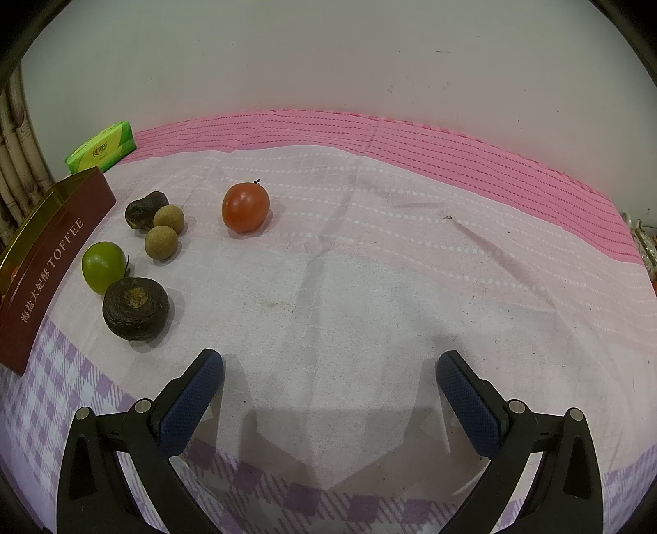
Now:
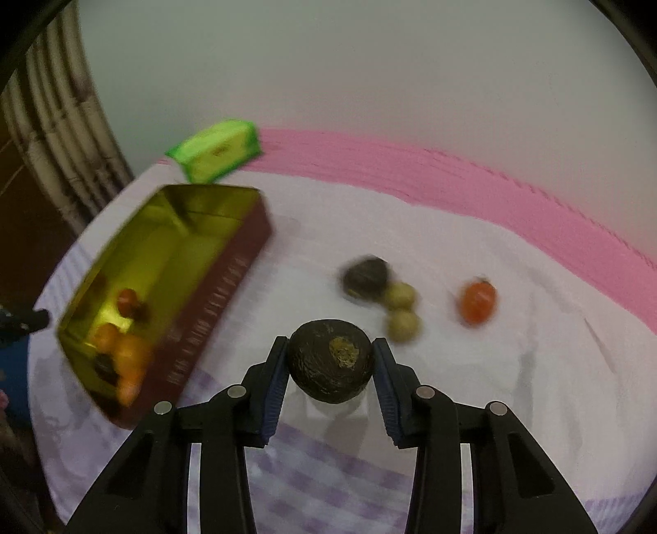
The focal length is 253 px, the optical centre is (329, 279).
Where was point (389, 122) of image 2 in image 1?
[239, 95]
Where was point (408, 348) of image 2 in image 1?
[163, 264]
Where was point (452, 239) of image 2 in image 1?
[254, 168]
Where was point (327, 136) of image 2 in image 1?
[190, 122]
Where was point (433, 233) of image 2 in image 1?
[236, 167]
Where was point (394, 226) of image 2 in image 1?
[201, 172]
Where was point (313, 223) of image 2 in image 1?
[141, 188]
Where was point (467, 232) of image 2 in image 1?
[275, 159]
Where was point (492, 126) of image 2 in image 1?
[333, 69]
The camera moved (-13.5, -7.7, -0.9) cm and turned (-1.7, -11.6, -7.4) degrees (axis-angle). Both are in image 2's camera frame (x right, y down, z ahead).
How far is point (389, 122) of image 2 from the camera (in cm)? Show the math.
Same point in image 1: (239, 95)
Lens distortion: too large to triangulate
Depth ≈ 33.1 cm
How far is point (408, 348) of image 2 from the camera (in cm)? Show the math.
Same point in image 1: (163, 264)
Lens distortion: too large to triangulate
Depth ≈ 17.5 cm
